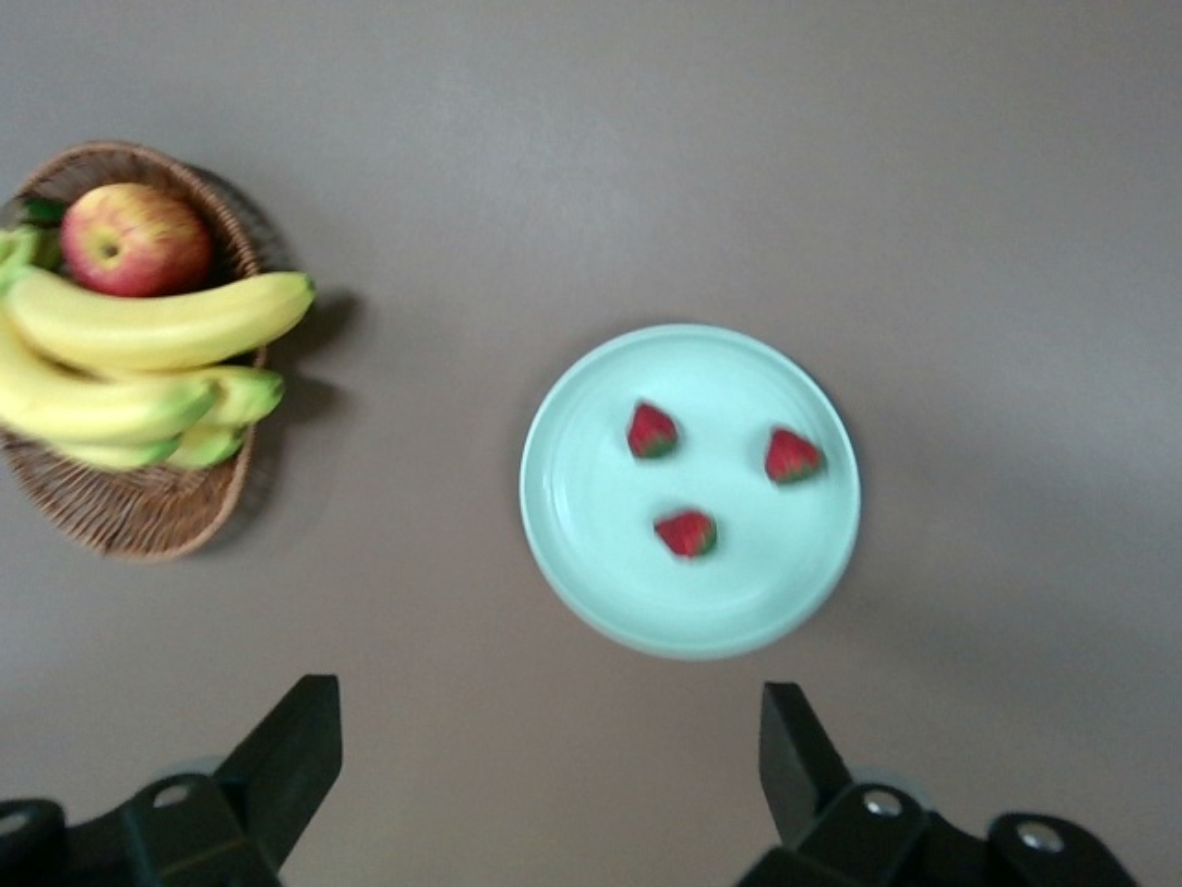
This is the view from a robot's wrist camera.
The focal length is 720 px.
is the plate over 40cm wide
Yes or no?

no

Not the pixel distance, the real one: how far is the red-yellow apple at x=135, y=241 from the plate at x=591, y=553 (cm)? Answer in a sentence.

They're about 32.7cm apart.

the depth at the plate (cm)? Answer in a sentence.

That's 45.8cm.

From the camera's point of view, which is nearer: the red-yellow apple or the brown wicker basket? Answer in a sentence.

The red-yellow apple is nearer.

